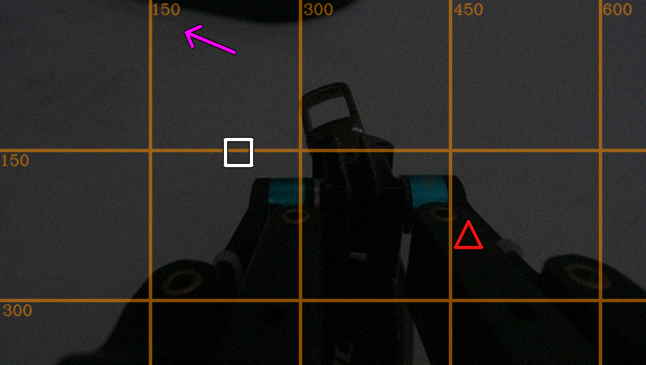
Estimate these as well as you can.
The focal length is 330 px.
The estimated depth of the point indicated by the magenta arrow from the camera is 27 cm.
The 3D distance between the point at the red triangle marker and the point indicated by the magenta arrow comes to 28 cm.
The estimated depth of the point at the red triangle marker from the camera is 7 cm.
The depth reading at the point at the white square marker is 19 cm.
